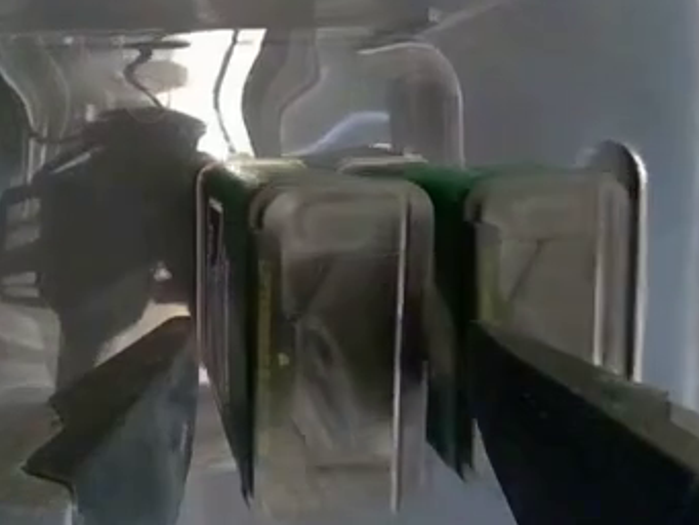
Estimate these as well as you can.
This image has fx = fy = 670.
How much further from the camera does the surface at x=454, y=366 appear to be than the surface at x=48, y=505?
6.0 cm

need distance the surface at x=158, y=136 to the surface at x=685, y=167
12.2 cm

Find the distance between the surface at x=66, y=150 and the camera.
16.6 cm

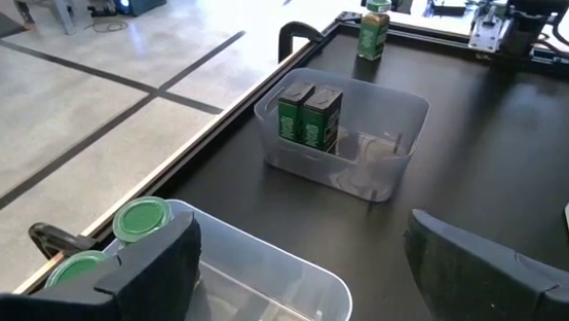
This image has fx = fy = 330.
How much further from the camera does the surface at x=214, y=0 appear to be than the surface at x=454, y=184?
312.0 cm

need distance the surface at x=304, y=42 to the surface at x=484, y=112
37.1 cm

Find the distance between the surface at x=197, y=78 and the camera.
233.5 cm

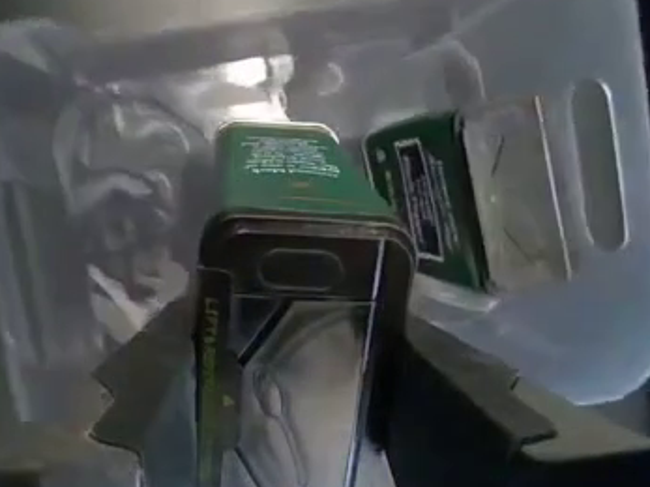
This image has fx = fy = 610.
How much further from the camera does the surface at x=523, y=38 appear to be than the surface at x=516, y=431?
15.4 cm

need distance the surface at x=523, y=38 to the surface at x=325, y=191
15.6 cm

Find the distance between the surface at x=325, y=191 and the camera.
9.3 cm

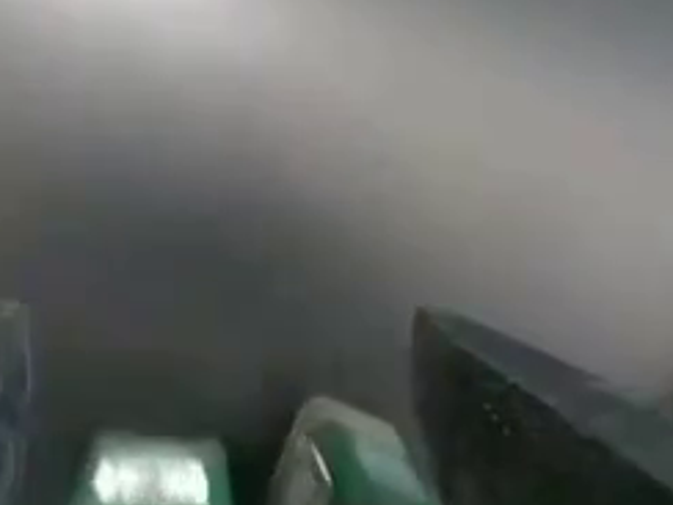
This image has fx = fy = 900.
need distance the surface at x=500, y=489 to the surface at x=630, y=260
21.5 cm

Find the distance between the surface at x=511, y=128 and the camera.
28.3 cm

